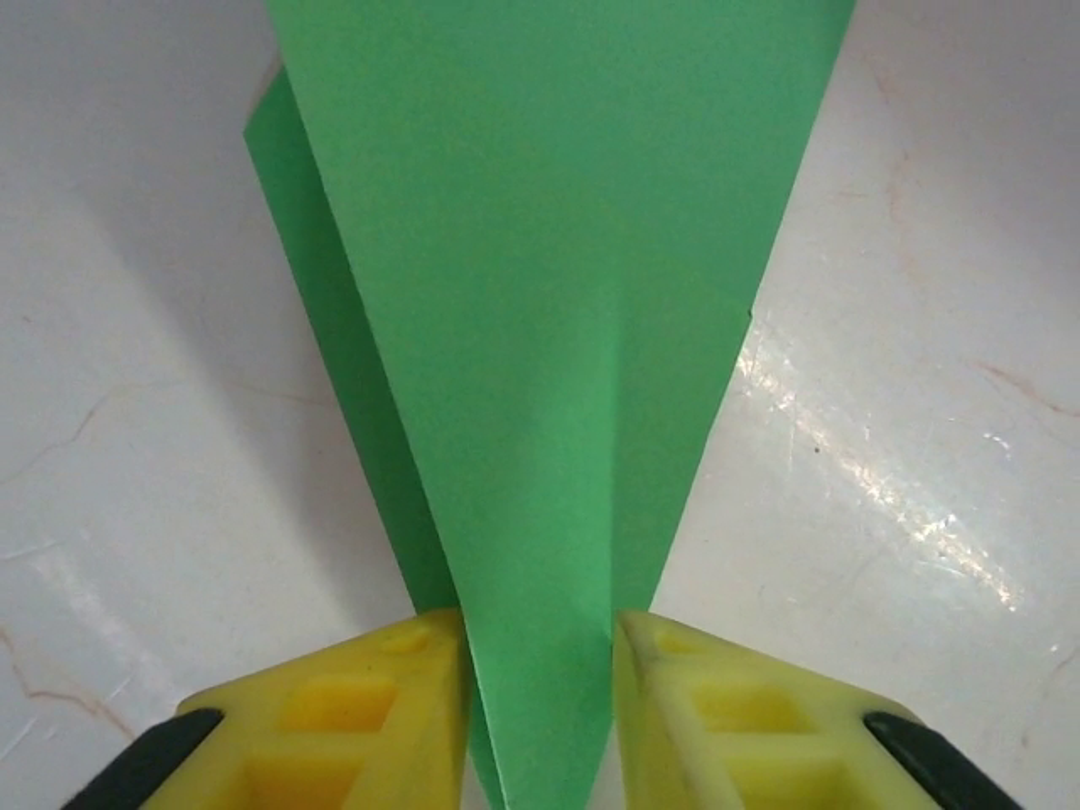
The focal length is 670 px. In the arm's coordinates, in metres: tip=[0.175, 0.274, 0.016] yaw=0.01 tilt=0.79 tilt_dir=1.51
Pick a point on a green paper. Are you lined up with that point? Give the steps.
Green paper: pixel (557, 178)
Where the gripper would land, going straight down: (546, 642)
Gap right in the picture ≈ 0.002 m
Gap up in the picture ≈ 0.080 m
Picture right, in the arm's axes = (cos(yaw), sin(yaw)) = (cos(0.01), sin(0.01)) = (1.000, 0.010)
Picture up, in the arm's axes = (-sin(yaw), cos(yaw)) = (-0.010, 1.000)
Move = gap right * picture right + gap up * picture up = 0.002 * (1.000, 0.010) + 0.080 * (-0.010, 1.000) = (0.001, 0.080) m
Goal = tip + move = (0.175, 0.274) + (0.001, 0.080) = (0.176, 0.354) m
Length of the move = sqrt(0.001^2 + 0.080^2) = 0.080 m
Lined up (within 0.02 m)? 0.080 >= 0.02, so no
